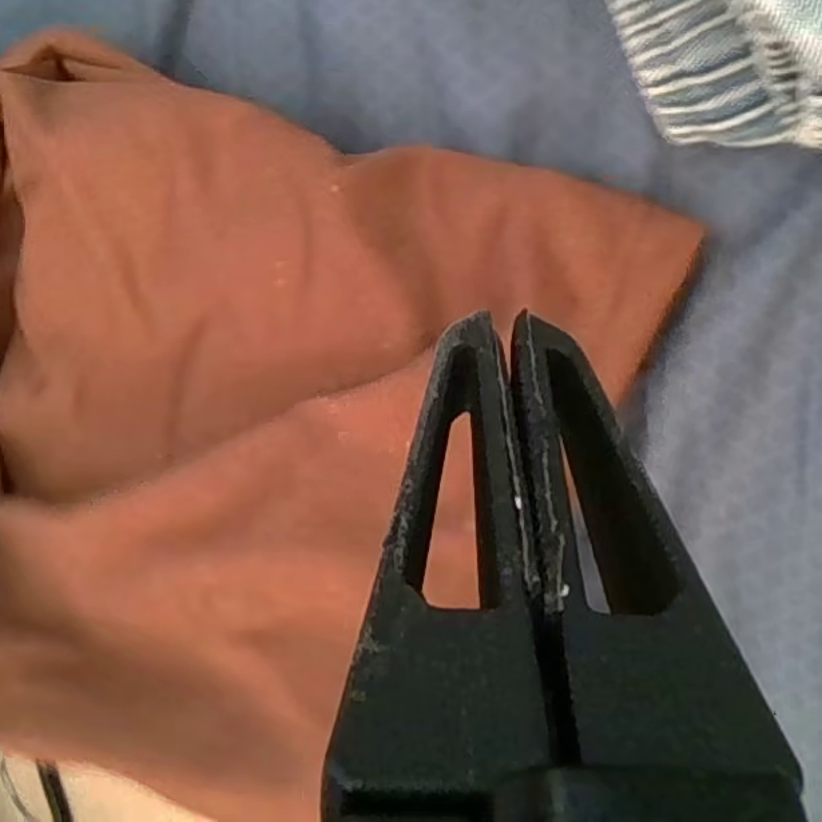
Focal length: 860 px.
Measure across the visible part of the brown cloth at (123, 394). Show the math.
Real span ≈ 22.7 cm
Endpoints: (17, 750), (214, 94)
Apparent span = √((214 - 17)² + (750 - 94)²) = 685 px
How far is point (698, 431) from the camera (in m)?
0.267
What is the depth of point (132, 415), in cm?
30.4
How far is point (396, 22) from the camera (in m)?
0.284
